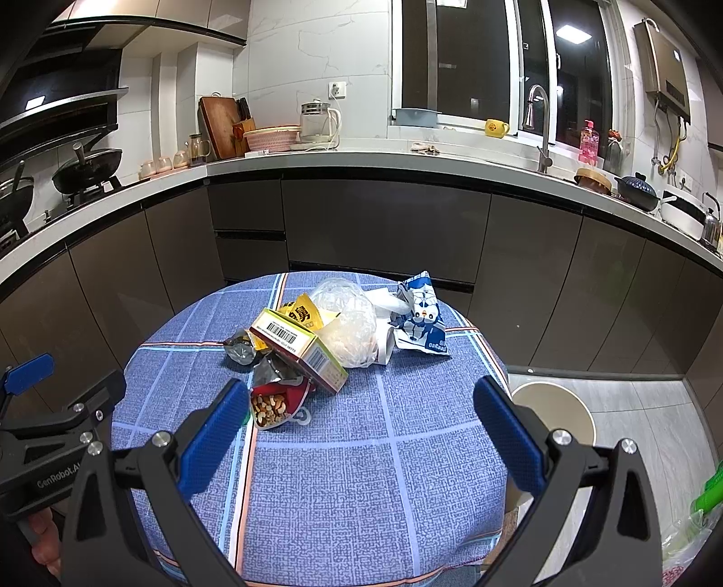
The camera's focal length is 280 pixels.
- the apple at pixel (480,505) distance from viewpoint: not in the image
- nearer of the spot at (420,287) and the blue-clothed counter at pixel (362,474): the blue-clothed counter at pixel (362,474)
